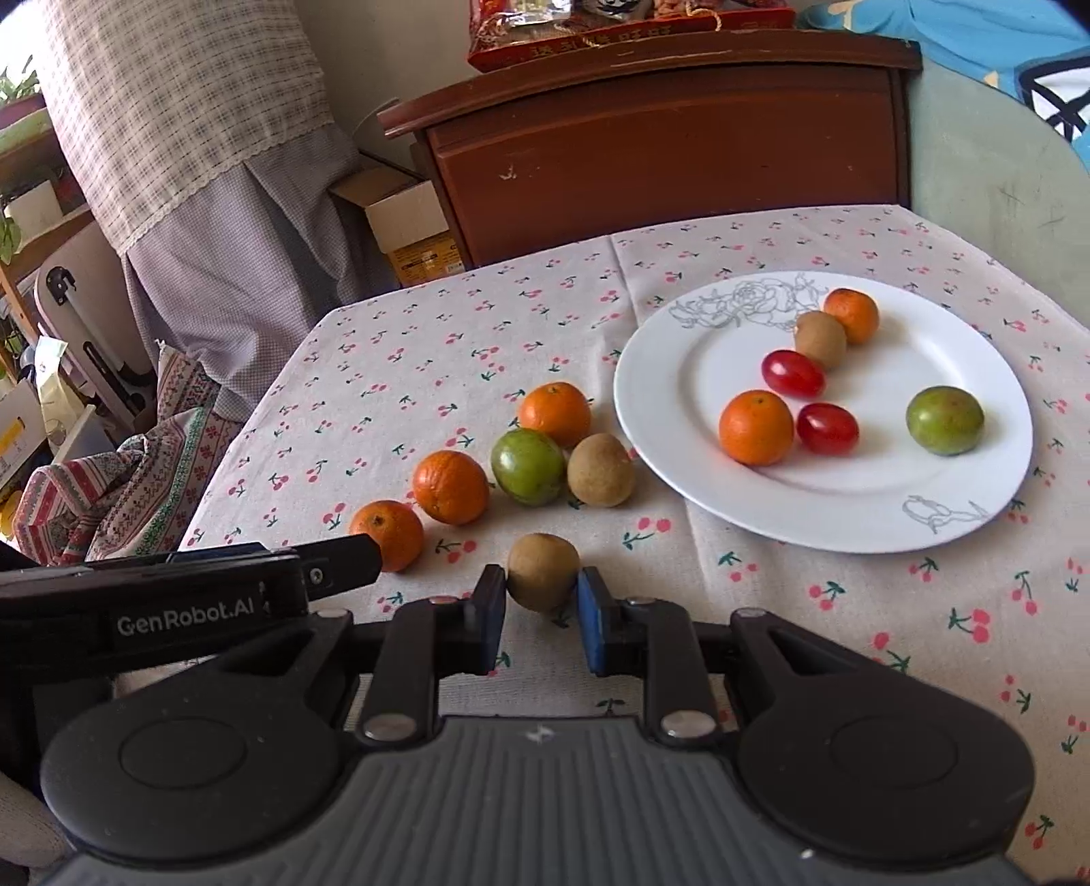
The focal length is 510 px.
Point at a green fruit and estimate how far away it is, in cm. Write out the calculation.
Location: (528, 465)
Edges: (524, 506), (530, 429)
Size in pixels = √((530 − 524)² + (506 − 429)²) = 77 px
Real size ≈ 3.1 cm
Depth = focal length × real size ÷ size in pixels = 510 × 3.1 ÷ 77 = 20.5 cm
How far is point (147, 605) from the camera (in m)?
0.078
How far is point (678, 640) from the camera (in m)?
0.081
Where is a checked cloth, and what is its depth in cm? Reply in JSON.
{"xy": [183, 102], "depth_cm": 36.4}
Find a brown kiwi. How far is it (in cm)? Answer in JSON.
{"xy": [543, 571], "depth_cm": 14.3}
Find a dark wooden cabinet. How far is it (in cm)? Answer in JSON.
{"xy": [668, 137], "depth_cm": 35.6}
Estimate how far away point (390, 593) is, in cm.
19.7
